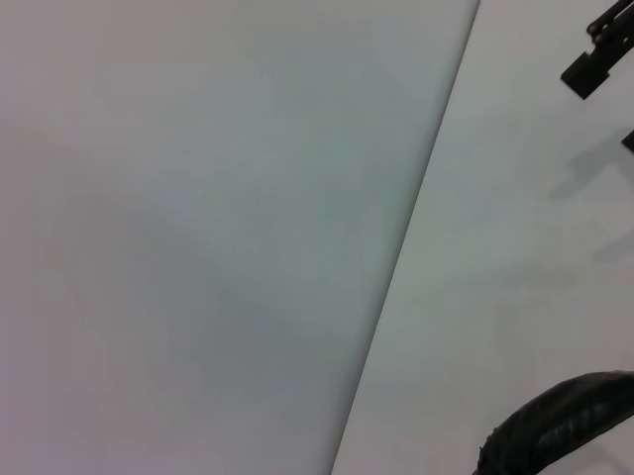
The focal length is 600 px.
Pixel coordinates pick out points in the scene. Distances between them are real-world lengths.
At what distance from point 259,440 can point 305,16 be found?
281mm

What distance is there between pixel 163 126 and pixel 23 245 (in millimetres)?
99

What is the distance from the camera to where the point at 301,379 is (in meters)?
0.401

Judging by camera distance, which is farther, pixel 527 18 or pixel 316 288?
pixel 527 18

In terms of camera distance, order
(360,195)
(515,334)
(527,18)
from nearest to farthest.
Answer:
(515,334) → (360,195) → (527,18)

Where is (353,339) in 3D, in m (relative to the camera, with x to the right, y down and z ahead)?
(0.031, 0.073, 0.441)

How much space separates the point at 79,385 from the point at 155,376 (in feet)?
0.135

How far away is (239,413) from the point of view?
1.182 feet

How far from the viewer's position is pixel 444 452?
365mm

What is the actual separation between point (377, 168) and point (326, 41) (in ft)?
0.342

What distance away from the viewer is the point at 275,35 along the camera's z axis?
15.45 inches

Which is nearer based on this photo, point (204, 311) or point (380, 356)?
point (204, 311)

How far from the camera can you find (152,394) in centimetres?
31.8

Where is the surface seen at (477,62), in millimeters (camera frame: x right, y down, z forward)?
(152, -162, 552)

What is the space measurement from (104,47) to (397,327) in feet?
0.874

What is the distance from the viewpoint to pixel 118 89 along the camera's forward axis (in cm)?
30.8

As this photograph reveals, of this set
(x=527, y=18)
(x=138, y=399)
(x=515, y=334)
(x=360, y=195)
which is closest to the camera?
(x=138, y=399)

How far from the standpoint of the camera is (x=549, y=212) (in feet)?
1.365

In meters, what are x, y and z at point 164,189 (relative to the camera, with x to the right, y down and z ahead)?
(-0.079, -0.028, 0.327)

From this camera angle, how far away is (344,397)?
43.1cm

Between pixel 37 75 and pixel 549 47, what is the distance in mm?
406

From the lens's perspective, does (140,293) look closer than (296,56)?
Yes

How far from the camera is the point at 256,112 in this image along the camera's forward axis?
37.9cm
